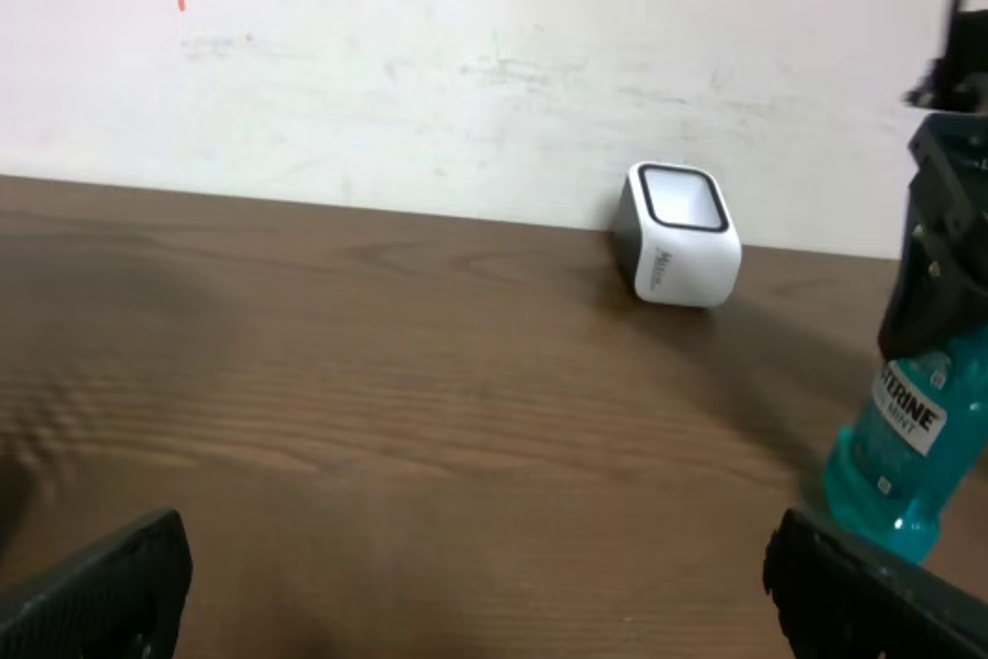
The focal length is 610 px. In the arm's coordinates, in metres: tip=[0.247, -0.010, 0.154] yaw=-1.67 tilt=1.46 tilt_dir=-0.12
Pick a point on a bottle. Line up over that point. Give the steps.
Bottle: at (946, 392)
Where the gripper would land: below the picture
Error right in the picture ≈ 0.213 m
Error up in the picture ≈ 0.140 m
Picture right, in the arm's axes = (cos(yaw), sin(yaw)) = (cos(-1.67), sin(-1.67)) = (-0.099, -0.995)
Picture up, in the arm's axes = (-sin(yaw), cos(yaw)) = (0.995, -0.099)
Move = error right * picture right + error up * picture up = 0.213 * (-0.099, -0.995) + 0.140 * (0.995, -0.099) = (0.118, -0.226) m
Goal = tip + move = (0.247, -0.010) + (0.118, -0.226) = (0.365, -0.236) m
Distance to move = sqrt(0.118^2 + (-0.226)^2) = 0.255 m
Lined up to begin with (within 0.02 m)? 0.255 >= 0.02, so no
